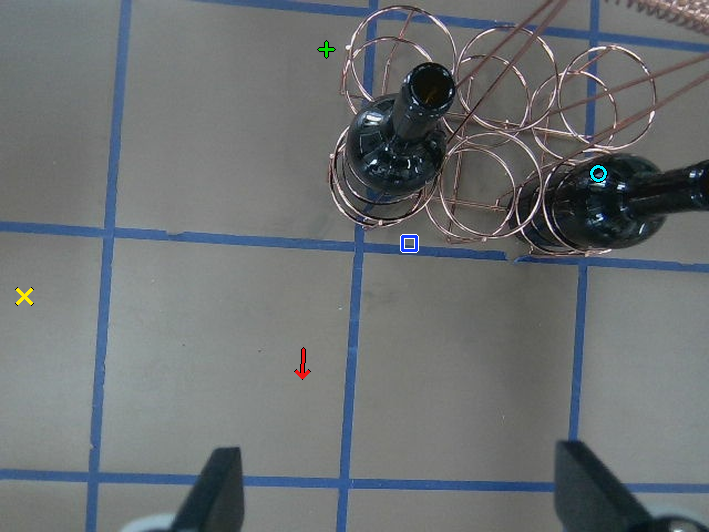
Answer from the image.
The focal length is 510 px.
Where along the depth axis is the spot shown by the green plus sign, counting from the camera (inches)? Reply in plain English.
Looks like 20.4 inches.
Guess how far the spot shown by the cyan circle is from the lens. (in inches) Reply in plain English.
Its depth is about 14.8 inches.
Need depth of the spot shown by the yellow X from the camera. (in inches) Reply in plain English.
Somewhere near 19.3 inches.
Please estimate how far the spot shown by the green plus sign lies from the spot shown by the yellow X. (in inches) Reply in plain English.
Looks like 15.0 inches.
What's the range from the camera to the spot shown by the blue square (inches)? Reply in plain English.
It's 20.6 inches away.
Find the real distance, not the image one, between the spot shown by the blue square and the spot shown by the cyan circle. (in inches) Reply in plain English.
Straight line: 7.8 inches.
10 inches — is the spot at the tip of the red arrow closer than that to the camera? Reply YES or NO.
NO.
